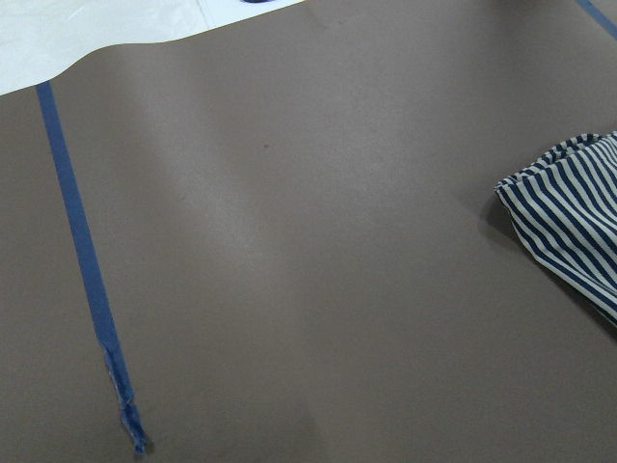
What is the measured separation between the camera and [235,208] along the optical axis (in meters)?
0.267

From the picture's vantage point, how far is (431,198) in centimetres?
27.1

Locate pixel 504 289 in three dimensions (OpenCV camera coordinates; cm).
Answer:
(10.7, 3.1, 24.6)

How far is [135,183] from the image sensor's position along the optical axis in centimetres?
27.4

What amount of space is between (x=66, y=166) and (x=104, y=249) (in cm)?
6.7

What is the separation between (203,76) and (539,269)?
24.9 centimetres

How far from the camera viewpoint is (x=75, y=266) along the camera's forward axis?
25.0 cm

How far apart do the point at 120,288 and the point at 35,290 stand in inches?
1.82

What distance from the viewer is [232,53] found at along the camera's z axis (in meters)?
0.324

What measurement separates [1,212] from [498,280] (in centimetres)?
29.1

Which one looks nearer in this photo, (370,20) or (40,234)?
(40,234)

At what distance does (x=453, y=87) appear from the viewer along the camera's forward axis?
1.020 ft

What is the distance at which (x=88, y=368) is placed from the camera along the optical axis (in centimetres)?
22.6

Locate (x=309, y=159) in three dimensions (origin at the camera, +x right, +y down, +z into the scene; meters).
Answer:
(0.001, -0.047, 0.284)

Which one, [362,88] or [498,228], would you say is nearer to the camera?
[498,228]

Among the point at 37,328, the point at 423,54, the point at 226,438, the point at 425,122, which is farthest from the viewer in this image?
the point at 423,54

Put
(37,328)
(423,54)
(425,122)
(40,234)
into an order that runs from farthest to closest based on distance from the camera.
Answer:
(423,54)
(425,122)
(40,234)
(37,328)

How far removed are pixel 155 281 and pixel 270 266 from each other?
0.063m

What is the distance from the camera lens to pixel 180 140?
28.9 cm

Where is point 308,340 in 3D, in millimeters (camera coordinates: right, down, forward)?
(0, 55, 233)

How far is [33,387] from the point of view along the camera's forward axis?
8.73 inches

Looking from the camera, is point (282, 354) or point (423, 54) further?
point (423, 54)

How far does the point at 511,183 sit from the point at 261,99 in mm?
169
